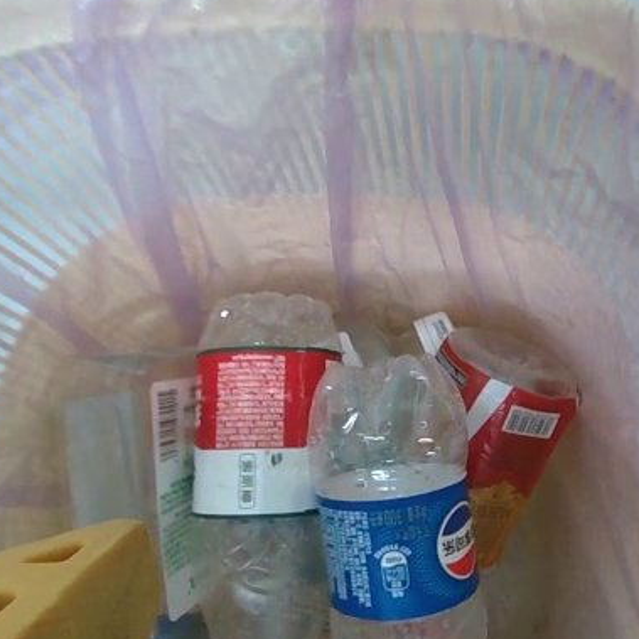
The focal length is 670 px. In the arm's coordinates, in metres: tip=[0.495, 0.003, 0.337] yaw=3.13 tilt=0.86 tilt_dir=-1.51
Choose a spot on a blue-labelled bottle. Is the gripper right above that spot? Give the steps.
Blue-labelled bottle: at (395, 533)
Going straight down, the gripper lands at: (449, 573)
Gap right in the picture ≈ -0.017 m
Gap up in the picture ≈ 0.013 m
Picture right, in the arm's axes = (cos(yaw), sin(yaw)) = (cos(3.13), sin(3.13)) = (-1.000, 0.012)
Picture up, in the arm's axes = (-sin(yaw), cos(yaw)) = (-0.012, -1.000)
Move = gap right * picture right + gap up * picture up = -0.017 * (-1.000, 0.012) + 0.013 * (-0.012, -1.000) = (0.017, -0.013) m
Goal = tip + move = (0.495, 0.003) + (0.017, -0.013) = (0.512, -0.010) m
Distance to move = sqrt(0.017^2 + (-0.013)^2) = 0.021 m
Lined up (within 0.02 m)? 0.021 >= 0.02, so no
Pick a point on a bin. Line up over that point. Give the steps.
Bin: at (629, 245)
Going straight down, the gripper lands at: (449, 573)
Gap right in the picture ≈ 0.059 m
Gap up in the picture ≈ 0.091 m
Picture right, in the arm's axes = (cos(yaw), sin(yaw)) = (cos(3.13), sin(3.13)) = (-1.000, 0.012)
Picture up, in the arm's axes = (-sin(yaw), cos(yaw)) = (-0.012, -1.000)
Move = gap right * picture right + gap up * picture up = 0.059 * (-1.000, 0.012) + 0.091 * (-0.012, -1.000) = (-0.060, -0.090) m
Goal = tip + move = (0.495, 0.003) + (-0.060, -0.090) = (0.435, -0.087) m
Distance to move = sqrt((-0.060)^2 + (-0.090)^2) = 0.108 m
Lined up before moving (within 0.02 m)? 0.108 >= 0.02, so no
